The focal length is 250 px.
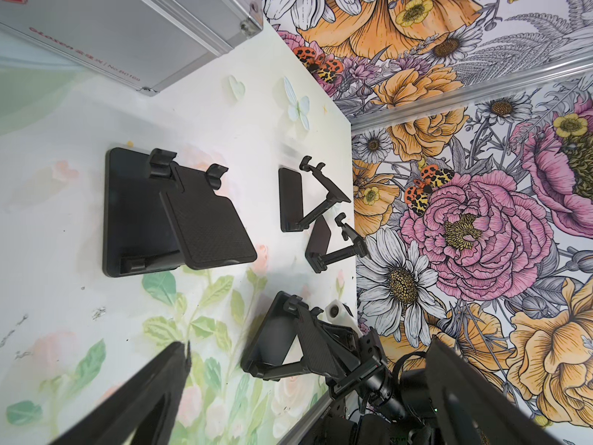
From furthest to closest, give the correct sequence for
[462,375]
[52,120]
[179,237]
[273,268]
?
1. [273,268]
2. [52,120]
3. [179,237]
4. [462,375]

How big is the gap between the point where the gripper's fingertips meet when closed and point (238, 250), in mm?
132

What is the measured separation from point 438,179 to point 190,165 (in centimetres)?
69.9

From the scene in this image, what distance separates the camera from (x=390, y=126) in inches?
31.90

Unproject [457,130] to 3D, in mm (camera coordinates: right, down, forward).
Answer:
(482, -257, 709)

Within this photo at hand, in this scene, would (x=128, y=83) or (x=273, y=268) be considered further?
(x=273, y=268)

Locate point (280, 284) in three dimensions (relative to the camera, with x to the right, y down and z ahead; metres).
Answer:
(-0.027, 0.103, 0.451)

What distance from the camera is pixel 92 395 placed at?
0.738 feet

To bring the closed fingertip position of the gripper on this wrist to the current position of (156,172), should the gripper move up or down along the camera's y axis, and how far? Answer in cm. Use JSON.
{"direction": "up", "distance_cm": 8.9}

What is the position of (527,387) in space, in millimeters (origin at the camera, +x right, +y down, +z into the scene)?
(568, 378, 592)

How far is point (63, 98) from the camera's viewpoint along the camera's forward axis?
21.6 cm

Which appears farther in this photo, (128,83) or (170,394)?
(128,83)

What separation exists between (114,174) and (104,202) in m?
0.03

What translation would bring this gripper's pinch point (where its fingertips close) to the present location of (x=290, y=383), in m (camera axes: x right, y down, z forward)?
(-0.016, 0.223, 0.362)

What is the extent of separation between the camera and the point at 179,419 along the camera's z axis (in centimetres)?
28.6

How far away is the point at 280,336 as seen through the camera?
401 millimetres

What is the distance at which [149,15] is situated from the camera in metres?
0.18

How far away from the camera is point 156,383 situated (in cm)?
7.9

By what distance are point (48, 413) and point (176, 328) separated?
104 mm

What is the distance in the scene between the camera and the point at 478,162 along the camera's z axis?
677 millimetres

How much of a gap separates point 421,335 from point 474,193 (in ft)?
1.36

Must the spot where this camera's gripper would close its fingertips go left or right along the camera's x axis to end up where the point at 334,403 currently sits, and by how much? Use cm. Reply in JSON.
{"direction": "right", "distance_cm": 7.9}

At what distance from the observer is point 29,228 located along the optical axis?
0.648 feet

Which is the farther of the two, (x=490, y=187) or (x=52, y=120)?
(x=490, y=187)

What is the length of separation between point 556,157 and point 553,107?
0.12 meters

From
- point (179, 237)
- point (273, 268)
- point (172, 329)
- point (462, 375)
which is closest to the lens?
point (462, 375)

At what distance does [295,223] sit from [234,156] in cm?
16.8
